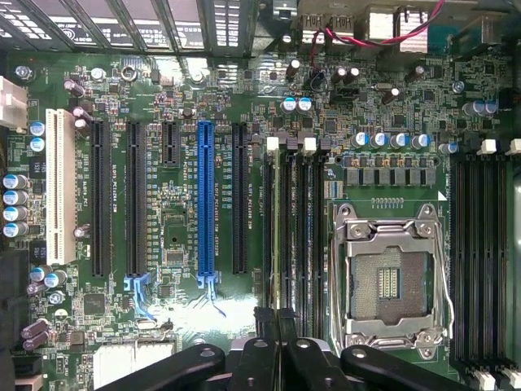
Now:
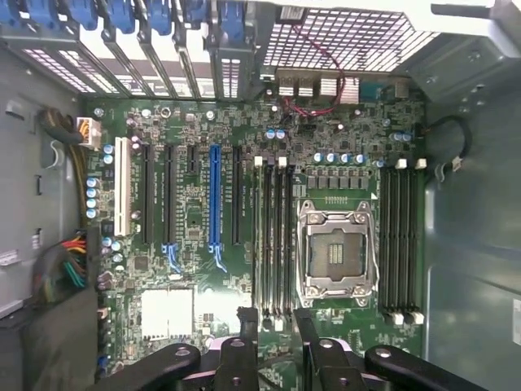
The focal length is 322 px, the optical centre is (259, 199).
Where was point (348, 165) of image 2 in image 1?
[404, 151]
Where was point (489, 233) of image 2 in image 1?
out of view
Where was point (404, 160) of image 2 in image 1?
[492, 142]
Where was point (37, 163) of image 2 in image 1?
out of view
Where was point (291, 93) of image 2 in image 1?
[320, 39]
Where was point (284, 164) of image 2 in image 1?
[312, 149]
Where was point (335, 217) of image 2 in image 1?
[388, 229]
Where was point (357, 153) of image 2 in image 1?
[418, 133]
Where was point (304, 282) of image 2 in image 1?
[343, 327]
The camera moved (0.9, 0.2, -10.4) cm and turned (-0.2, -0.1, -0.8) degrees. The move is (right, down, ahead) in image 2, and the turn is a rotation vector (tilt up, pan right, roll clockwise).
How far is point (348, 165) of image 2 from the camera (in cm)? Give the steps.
Same point in image 1: (404, 151)
Lens distortion: small
Without the rotation = (404, 151) rotated by (0.2, 0.1, 0.8) degrees = (405, 152)
Parallax in x = 405 - 348 = 57 px
Pixels from centre = 405 - 259 = 146 px
Depth = (focal length · move right - pixels from centre · move ahead) / parallax = (322 · 0.9 - 146 · (-10.4)) / 57 = (289.8 - (-1518.4)) / 57 = 1808.2 / 57 = 31.7 cm
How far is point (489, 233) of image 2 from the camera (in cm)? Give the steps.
Same point in image 1: out of view, so can't triangulate
Depth by eye ≈ 24.2 cm
